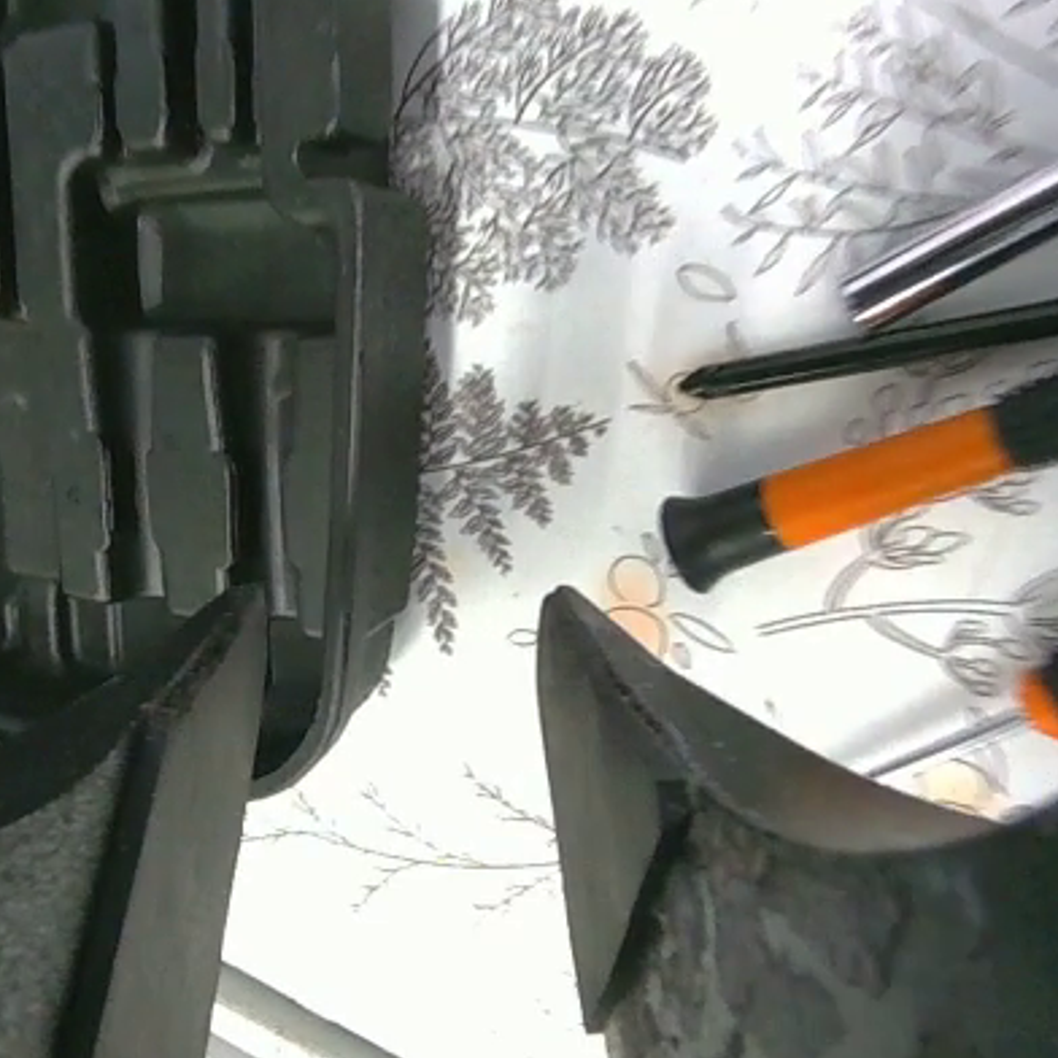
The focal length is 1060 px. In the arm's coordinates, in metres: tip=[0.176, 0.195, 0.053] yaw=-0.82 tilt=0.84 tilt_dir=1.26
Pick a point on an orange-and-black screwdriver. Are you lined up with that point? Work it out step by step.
Orange-and-black screwdriver: pixel (881, 479)
Going straight down, the gripper lands at: (526, 548)
Gap right in the picture ≈ 0.058 m
Gap up in the picture ≈ 0.018 m
Picture right, in the arm's axes = (cos(yaw), sin(yaw)) = (cos(-0.82), sin(-0.82)) = (0.682, -0.731)
Picture up, in the arm's axes = (-sin(yaw), cos(yaw)) = (0.731, 0.682)
Move = gap right · picture right + gap up · picture up = 0.058 · (0.682, -0.731) + 0.018 · (0.731, 0.682) = (0.053, -0.030) m
Target = tip + move = (0.176, 0.195) + (0.053, -0.030) = (0.229, 0.165) m
Distance to move = √(0.053² + (-0.030)²) = 0.061 m
Lined up (within 0.02 m)? 0.061 ≥ 0.02, so no
